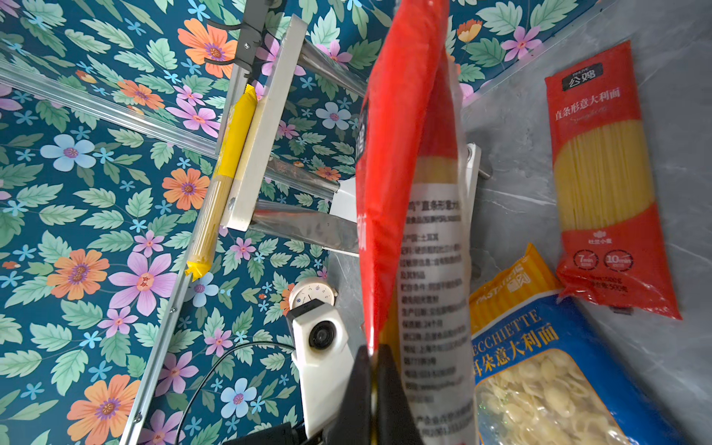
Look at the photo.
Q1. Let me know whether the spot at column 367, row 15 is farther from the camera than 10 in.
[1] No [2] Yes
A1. 2

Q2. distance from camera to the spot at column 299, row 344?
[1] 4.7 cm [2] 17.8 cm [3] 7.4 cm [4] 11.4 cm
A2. 2

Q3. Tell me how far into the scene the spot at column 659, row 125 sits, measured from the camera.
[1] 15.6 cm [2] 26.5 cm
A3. 2

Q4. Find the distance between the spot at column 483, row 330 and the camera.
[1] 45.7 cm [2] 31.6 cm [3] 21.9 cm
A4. 2

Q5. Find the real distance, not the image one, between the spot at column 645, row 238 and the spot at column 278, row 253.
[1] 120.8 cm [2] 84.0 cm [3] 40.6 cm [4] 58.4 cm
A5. 2

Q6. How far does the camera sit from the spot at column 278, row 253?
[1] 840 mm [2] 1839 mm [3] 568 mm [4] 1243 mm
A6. 1

